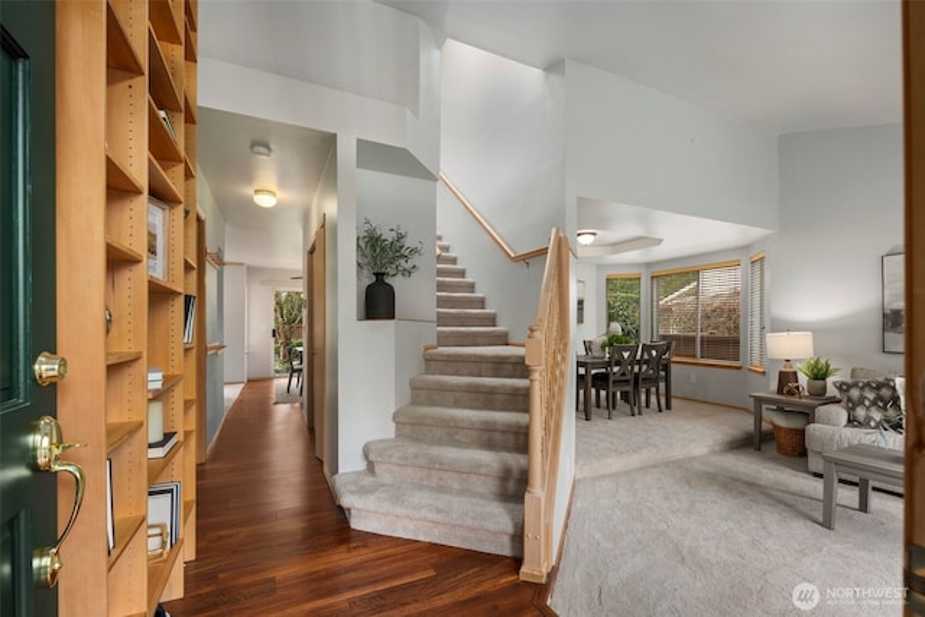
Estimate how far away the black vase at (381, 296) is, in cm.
317.0
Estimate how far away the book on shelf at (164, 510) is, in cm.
180.7
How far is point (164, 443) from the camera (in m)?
1.68
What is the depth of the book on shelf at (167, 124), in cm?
173.7
